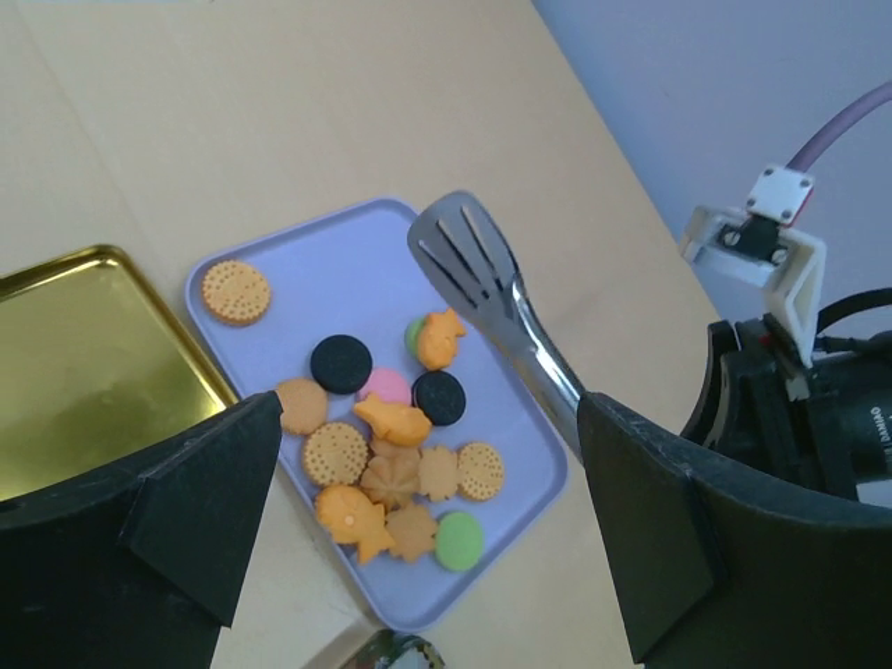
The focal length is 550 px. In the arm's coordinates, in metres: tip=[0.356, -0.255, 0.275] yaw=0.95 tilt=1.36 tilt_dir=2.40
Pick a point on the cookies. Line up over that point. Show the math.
Cookies: pixel (390, 453)
Spot straight below the gripper: (246, 513)
Error right in the picture ≈ 0.088 m
Error up in the picture ≈ 0.044 m
Picture right, in the arm's axes = (cos(yaw), sin(yaw)) = (cos(0.95), sin(0.95)) = (0.582, 0.813)
Picture up, in the arm's axes = (-sin(yaw), cos(yaw)) = (-0.813, 0.582)
Move = error right · picture right + error up · picture up = 0.088 · (0.582, 0.813) + 0.044 · (-0.813, 0.582) = (0.015, 0.097) m
Target = tip + move = (0.356, -0.255) + (0.015, 0.097) = (0.371, -0.158) m
Distance to move = √(0.015² + 0.097²) = 0.098 m
Lined up already (within 0.02 m)? 0.098 ≥ 0.02, so no
